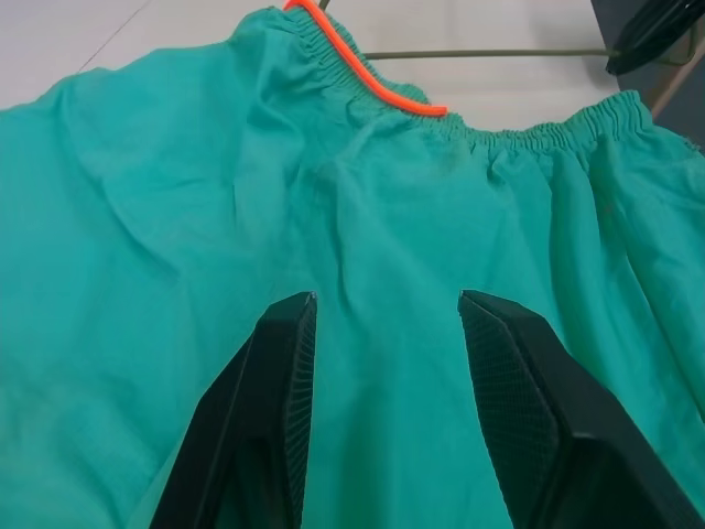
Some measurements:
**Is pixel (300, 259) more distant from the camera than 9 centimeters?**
Yes.

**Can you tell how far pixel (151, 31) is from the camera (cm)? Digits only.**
33.5

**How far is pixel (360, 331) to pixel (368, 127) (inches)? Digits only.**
4.8

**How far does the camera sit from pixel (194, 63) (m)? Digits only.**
0.255

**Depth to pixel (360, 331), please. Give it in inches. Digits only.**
6.7

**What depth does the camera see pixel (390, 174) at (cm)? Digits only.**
21.7

